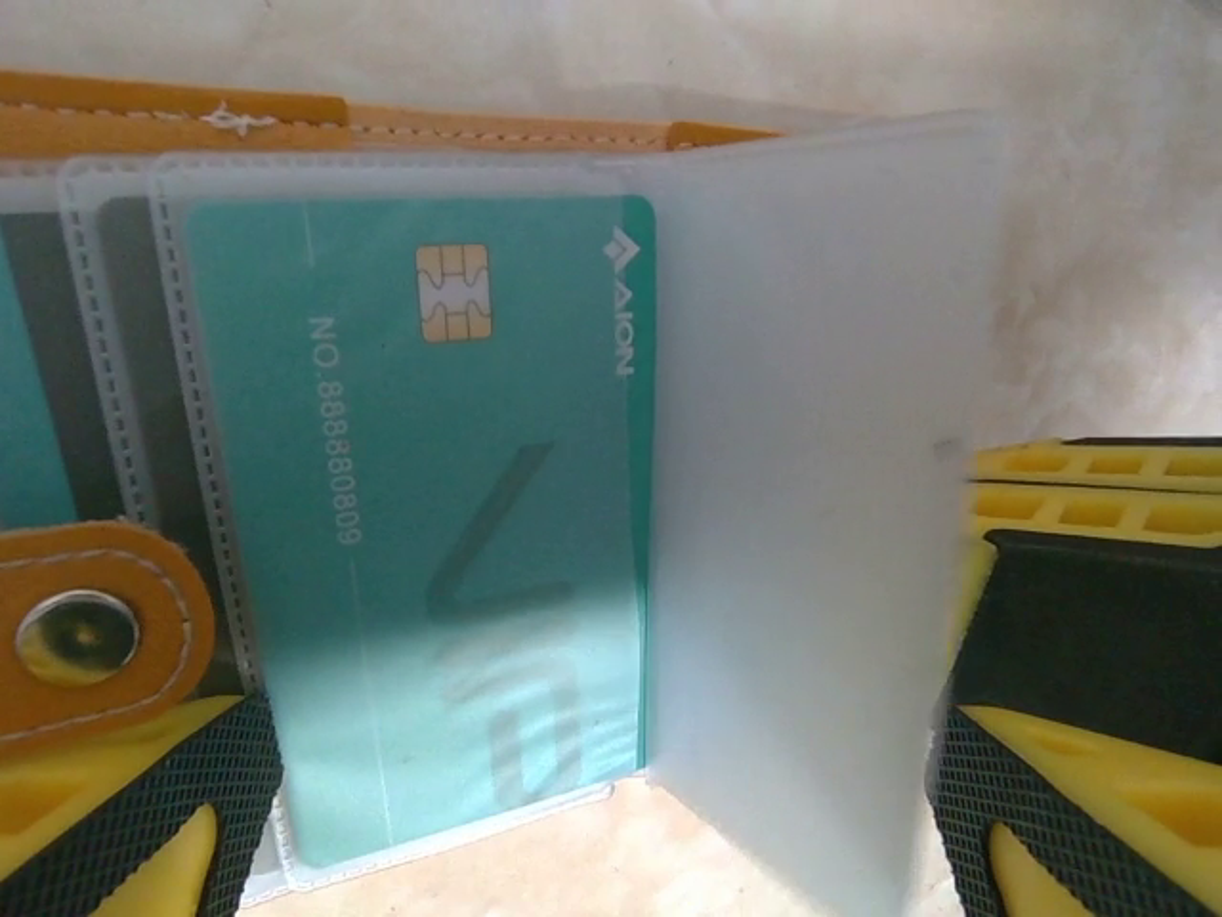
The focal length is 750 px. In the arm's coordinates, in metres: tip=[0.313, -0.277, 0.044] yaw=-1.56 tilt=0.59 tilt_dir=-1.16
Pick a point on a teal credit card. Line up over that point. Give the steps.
Teal credit card: at (440, 516)
Spot straight below the gripper: (539, 677)
Error right in the image: about -0.014 m
Error up in the image: about 0.027 m
Image right, in the arm's axes = (cos(yaw), sin(yaw)) = (cos(-1.56), sin(-1.56)) = (0.011, -1.000)
Image up, in the arm's axes = (-sin(yaw), cos(yaw)) = (1.000, 0.011)
Move = error right * image right + error up * image up = -0.014 * (0.011, -1.000) + 0.027 * (1.000, 0.011) = (0.027, 0.014) m
Goal = tip + move = (0.313, -0.277) + (0.027, 0.014) = (0.340, -0.263) m
Length of the move = sqrt(0.027^2 + 0.014^2) = 0.030 m
Lined up before moving (within 0.02 m)? 0.030 >= 0.02, so no
